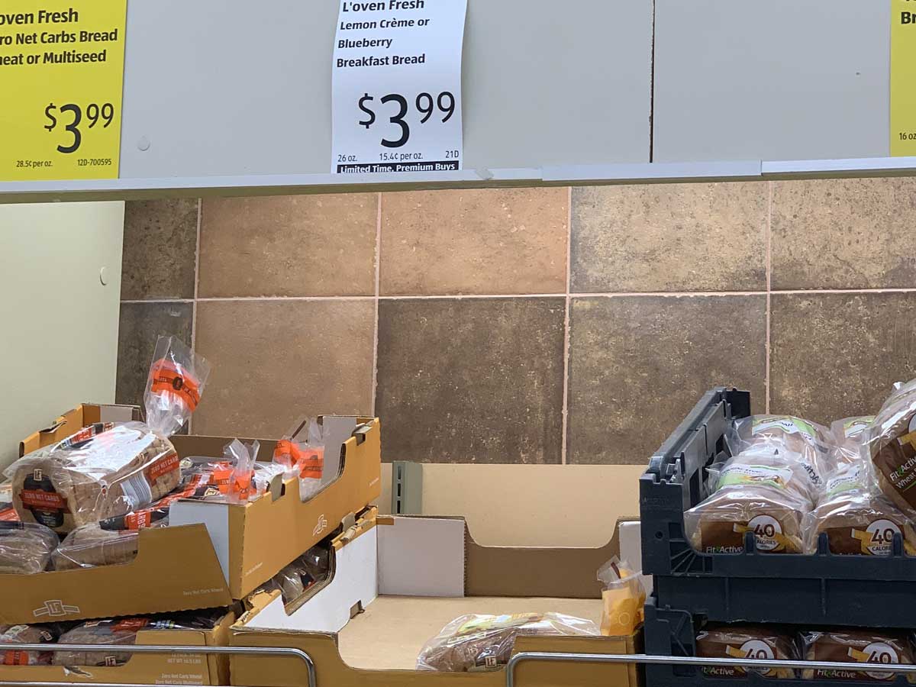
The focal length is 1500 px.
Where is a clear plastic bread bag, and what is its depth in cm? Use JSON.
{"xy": [113, 453], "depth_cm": 174.3}
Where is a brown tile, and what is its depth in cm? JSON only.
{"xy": [656, 368], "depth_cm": 238.1}
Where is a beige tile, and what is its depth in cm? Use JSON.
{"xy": [669, 237], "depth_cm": 239.7}
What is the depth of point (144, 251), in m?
2.591
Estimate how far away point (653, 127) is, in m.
1.362
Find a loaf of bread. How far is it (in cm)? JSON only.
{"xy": [491, 638], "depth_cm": 155.2}
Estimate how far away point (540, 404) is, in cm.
241.5
